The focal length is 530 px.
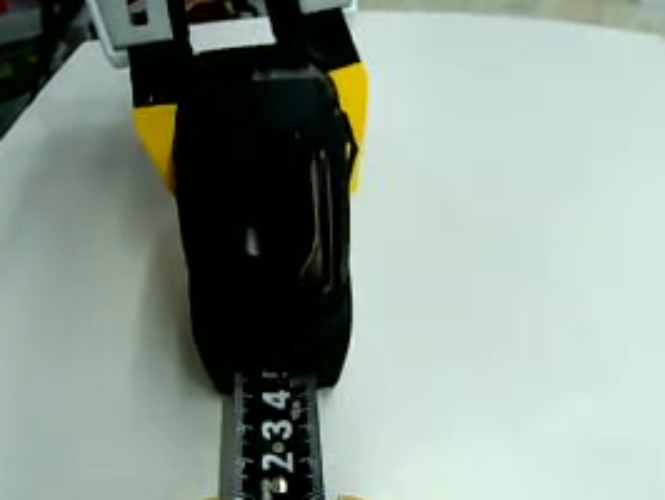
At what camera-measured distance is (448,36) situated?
39.5cm

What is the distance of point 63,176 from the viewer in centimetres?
25.0

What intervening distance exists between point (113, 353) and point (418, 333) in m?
0.102

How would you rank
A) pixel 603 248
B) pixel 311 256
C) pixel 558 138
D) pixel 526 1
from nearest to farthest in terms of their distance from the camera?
pixel 311 256, pixel 603 248, pixel 558 138, pixel 526 1

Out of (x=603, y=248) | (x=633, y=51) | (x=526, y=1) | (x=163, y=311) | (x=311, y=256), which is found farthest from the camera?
(x=526, y=1)

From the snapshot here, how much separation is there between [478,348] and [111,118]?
256 mm

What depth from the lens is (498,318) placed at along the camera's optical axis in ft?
0.582

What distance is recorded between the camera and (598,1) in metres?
3.042

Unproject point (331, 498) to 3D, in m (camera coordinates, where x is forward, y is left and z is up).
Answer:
(0.130, -0.001, -0.066)

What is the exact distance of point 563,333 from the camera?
17.2 cm

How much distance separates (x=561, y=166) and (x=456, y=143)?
0.056 m

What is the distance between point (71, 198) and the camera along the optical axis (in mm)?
233

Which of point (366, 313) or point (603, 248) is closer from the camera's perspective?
point (366, 313)

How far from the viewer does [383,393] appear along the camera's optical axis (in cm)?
15.6

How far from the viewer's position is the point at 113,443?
0.138m

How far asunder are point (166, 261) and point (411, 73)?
0.214 meters

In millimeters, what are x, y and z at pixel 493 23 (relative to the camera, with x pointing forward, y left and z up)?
(428, -148, 200)

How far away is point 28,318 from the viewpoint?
0.567ft

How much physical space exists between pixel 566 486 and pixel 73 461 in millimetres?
142

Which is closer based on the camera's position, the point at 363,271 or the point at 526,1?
the point at 363,271

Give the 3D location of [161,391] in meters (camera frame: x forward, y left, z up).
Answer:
(0.154, 0.052, -0.044)

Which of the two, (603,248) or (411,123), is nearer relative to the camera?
(603,248)

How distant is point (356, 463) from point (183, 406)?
5.4 cm
